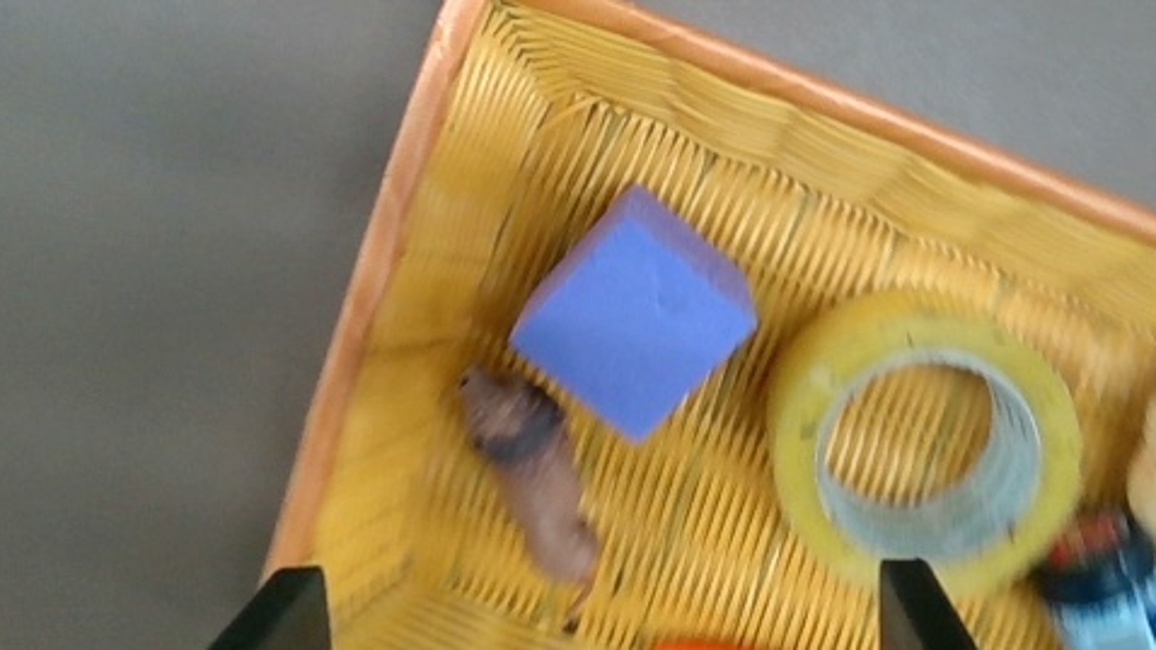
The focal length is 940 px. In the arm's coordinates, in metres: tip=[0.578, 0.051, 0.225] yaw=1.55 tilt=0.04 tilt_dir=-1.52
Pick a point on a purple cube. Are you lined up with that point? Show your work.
Purple cube: at (644, 310)
Where the gripper would land: (650, 356)
Error right in the image: about -0.001 m
Error up in the image: about 0.016 m
Image right, in the arm's axes = (cos(yaw), sin(yaw)) = (cos(1.55), sin(1.55)) = (0.021, 1.000)
Image up, in the arm's axes = (-sin(yaw), cos(yaw)) = (-1.000, 0.021)
Move = error right * image right + error up * image up = -0.001 * (0.021, 1.000) + 0.016 * (-1.000, 0.021) = (-0.016, -0.001) m
Target = tip + move = (0.578, 0.051) + (-0.016, -0.001) = (0.562, 0.050) m
Distance to move = sqrt((-0.016)^2 + (-0.001)^2) = 0.016 m
Lined up (within 0.02 m)? 0.016 < 0.02, so yes
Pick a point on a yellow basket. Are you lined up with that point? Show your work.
Yellow basket: at (557, 97)
Where the gripper would land: (650, 356)
Error right in the image: about -0.036 m
Error up in the image: about 0.089 m
Image right, in the arm's axes = (cos(yaw), sin(yaw)) = (cos(1.55), sin(1.55)) = (0.021, 1.000)
Image up, in the arm's axes = (-sin(yaw), cos(yaw)) = (-1.000, 0.021)
Move = error right * image right + error up * image up = -0.036 * (0.021, 1.000) + 0.089 * (-1.000, 0.021) = (-0.090, -0.034) m
Target = tip + move = (0.578, 0.051) + (-0.090, -0.034) = (0.488, 0.017) m
Distance to move = sqrt((-0.090)^2 + (-0.034)^2) = 0.096 m
Lined up (within 0.02 m)? 0.096 >= 0.02, so no
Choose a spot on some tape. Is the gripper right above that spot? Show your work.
Tape: at (992, 523)
Where the gripper would land: (650, 356)
Error right in the image: about 0.129 m
Error up in the image: about -0.074 m
Image right, in the arm's axes = (cos(yaw), sin(yaw)) = (cos(1.55), sin(1.55)) = (0.021, 1.000)
Image up, in the arm's axes = (-sin(yaw), cos(yaw)) = (-1.000, 0.021)
Move = error right * image right + error up * image up = 0.129 * (0.021, 1.000) + (-0.074) * (-1.000, 0.021) = (0.077, 0.127) m
Target = tip + move = (0.578, 0.051) + (0.077, 0.127) = (0.655, 0.178) m
Distance to move = sqrt(0.077^2 + 0.127^2) = 0.149 m
Lined up (within 0.02 m)? 0.149 >= 0.02, so no
